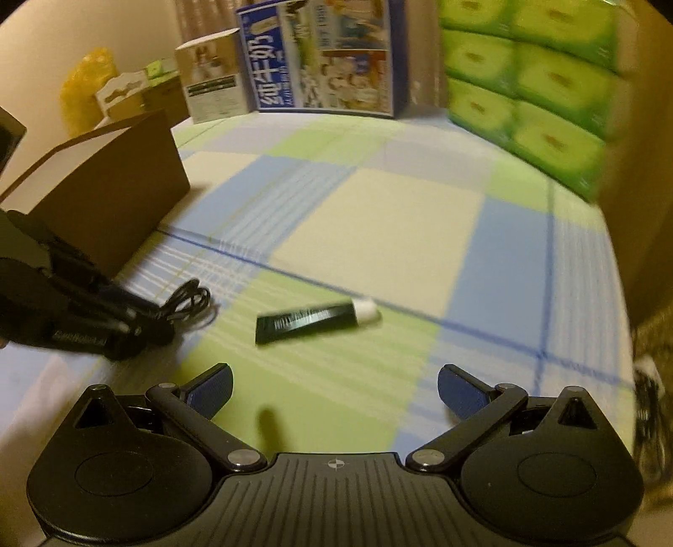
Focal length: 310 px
From the camera, how far is point <339, 426> in metres? Roughly is fine.
0.17
what depth is the tube at
Answer in metres. Roughly is fine. Answer 'None' if you can't see it.
0.21
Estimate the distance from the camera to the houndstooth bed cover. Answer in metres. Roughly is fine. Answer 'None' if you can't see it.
None
What's the depth to the small white box in metres? Roughly is fine. Answer 'None' if you can't see it.
0.49
Point to a brown box, then give the depth in metres. Answer 'None' if you can't see it.
<105, 197>, 0.24 m
